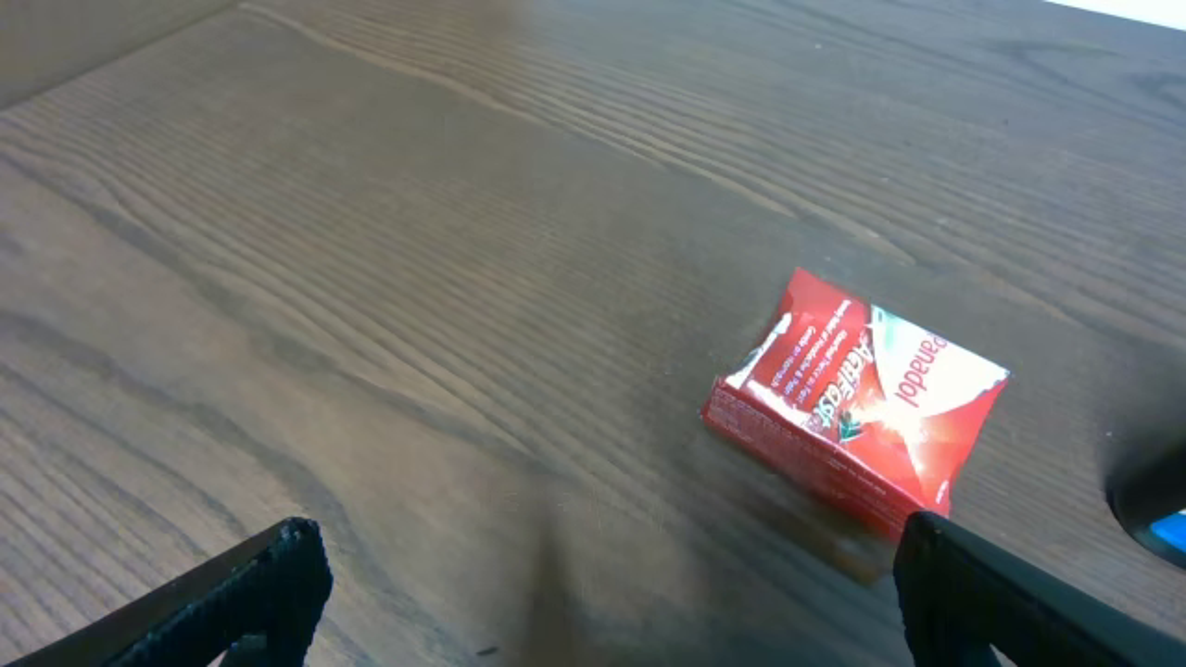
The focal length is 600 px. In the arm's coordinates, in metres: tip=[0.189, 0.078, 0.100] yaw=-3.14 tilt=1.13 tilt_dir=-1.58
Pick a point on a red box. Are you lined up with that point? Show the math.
Red box: at (855, 401)
Going straight down, the gripper lands: below the picture
Error right in the picture: about 0.089 m
Error up in the picture: about 0.077 m
Picture right, in the arm's axes = (cos(yaw), sin(yaw)) = (cos(-3.14), sin(-3.14)) = (-1.000, -0.002)
Picture up, in the arm's axes = (-sin(yaw), cos(yaw)) = (0.002, -1.000)
Move = error right * picture right + error up * picture up = 0.089 * (-1.000, -0.002) + 0.077 * (0.002, -1.000) = (-0.089, -0.077) m
New position = tip + move = (0.189, 0.078) + (-0.089, -0.077) = (0.100, 0.001) m
Distance to move = sqrt((-0.089)^2 + (-0.077)^2) = 0.118 m
Lined up (within 0.02 m)? 0.118 >= 0.02, so no
